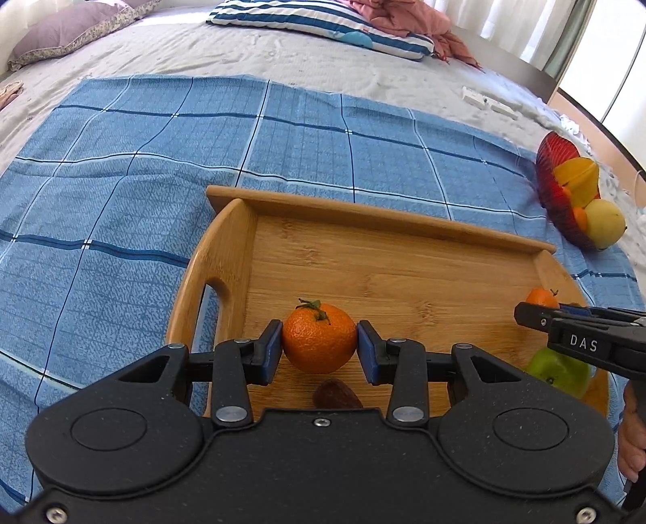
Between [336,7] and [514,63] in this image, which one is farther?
[514,63]

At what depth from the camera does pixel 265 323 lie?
185 millimetres

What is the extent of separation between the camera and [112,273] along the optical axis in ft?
0.59

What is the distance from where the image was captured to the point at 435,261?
0.25 m

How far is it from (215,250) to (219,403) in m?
0.13

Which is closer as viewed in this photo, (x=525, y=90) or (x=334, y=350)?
(x=334, y=350)

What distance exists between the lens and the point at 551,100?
1103mm

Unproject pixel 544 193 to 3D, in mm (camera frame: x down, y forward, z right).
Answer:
(-95, 372, 349)

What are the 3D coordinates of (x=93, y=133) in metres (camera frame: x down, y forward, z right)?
(-0.142, 0.256, -0.268)

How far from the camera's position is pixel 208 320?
0.578 feet

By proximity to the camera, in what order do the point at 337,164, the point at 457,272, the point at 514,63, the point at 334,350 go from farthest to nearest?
1. the point at 514,63
2. the point at 337,164
3. the point at 457,272
4. the point at 334,350

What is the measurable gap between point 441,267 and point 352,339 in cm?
14.1

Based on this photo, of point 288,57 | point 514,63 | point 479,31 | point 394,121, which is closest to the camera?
point 394,121

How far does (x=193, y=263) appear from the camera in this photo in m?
0.16

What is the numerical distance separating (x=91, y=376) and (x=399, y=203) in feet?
0.98

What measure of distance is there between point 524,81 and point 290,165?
1.75m

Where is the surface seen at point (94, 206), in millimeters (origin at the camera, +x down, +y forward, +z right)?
(-41, 206, -198)

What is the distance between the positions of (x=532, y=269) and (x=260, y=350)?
0.31m

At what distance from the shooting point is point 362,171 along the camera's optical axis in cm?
30.6

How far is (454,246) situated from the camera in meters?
0.26

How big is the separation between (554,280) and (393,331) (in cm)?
21.5

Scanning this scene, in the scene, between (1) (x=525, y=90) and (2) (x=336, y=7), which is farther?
(1) (x=525, y=90)

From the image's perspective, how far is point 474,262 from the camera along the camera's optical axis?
0.840 feet
